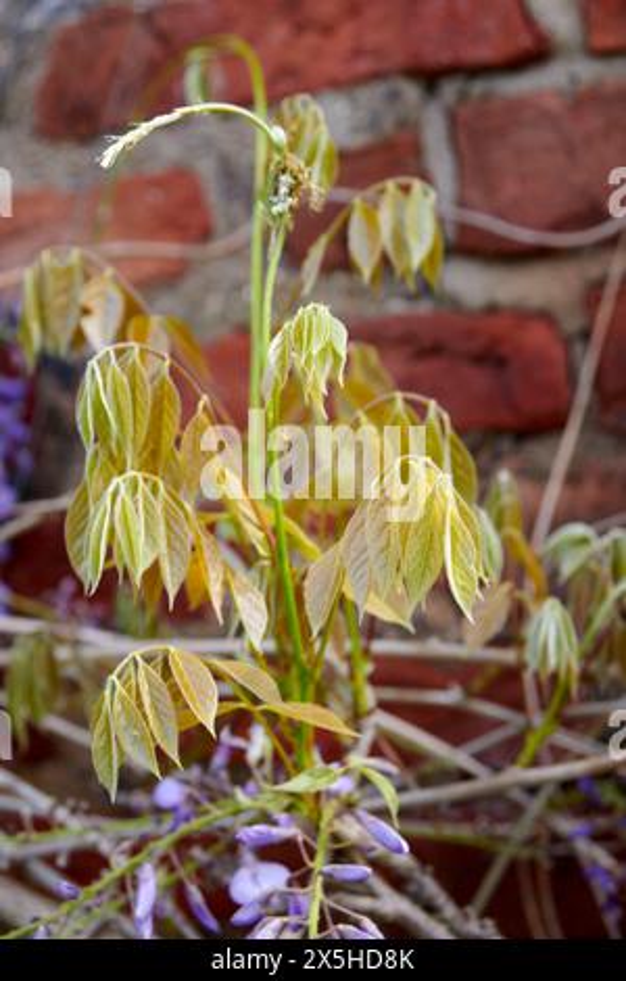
(1) distance camera the drooping leaf near [460, 556]
Give it in millimetres.
Solution: The photo places the drooping leaf near [460, 556] at a depth of 780mm.
(2) Depth comparison between the red brick near [449, 366] and the purple wisteria flower near [145, 900]: which is farther?
Solution: Of the two, the red brick near [449, 366] and the purple wisteria flower near [145, 900], the farther is the red brick.
(3) how far away is the plant stem near [280, 506] from the camera in this shot
Give it in millimetres.
Solution: The depth of the plant stem near [280, 506] is 838mm.
(4) Estimate, in the real 3D scene, the distance from the red brick near [449, 366] to the plant stem near [280, 506]. Give it in millimetres.
Solution: The straight-line distance between the red brick near [449, 366] and the plant stem near [280, 506] is 482mm.
(5) Hey, how wide's the purple wisteria flower near [145, 900]? Give it in millimetres.
Solution: A gripper closing on the purple wisteria flower near [145, 900] needs an opening of about 9mm.
